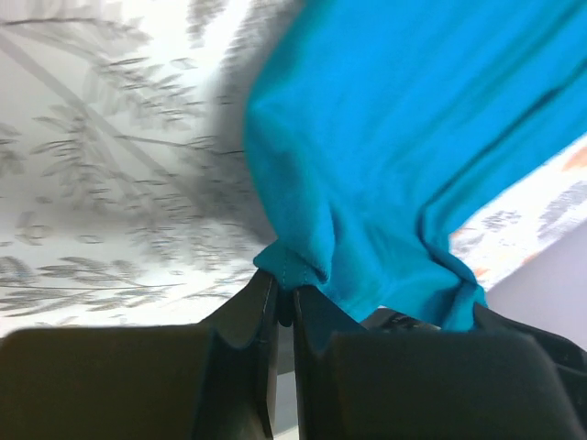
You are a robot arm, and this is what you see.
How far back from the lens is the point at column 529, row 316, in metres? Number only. 0.675
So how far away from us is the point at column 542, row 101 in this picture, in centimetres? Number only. 20.4
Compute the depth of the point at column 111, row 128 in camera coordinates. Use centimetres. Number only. 10.0
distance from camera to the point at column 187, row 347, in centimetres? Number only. 3.8
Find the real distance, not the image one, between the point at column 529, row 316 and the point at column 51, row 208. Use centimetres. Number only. 79.8
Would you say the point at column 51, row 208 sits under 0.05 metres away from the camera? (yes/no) No.
